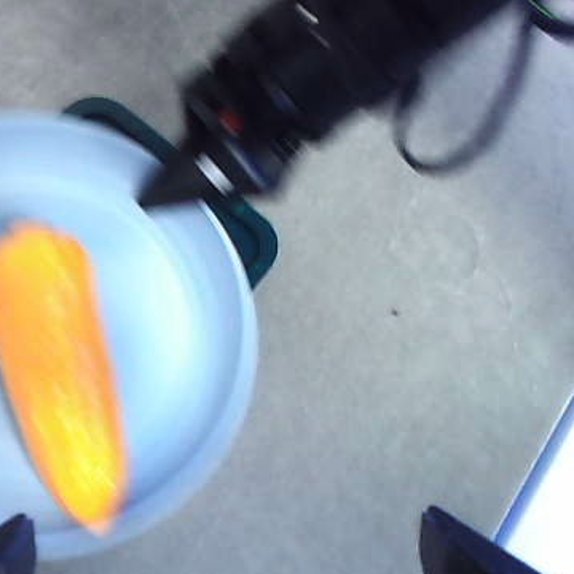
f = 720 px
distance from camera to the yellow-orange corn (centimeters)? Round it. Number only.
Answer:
33
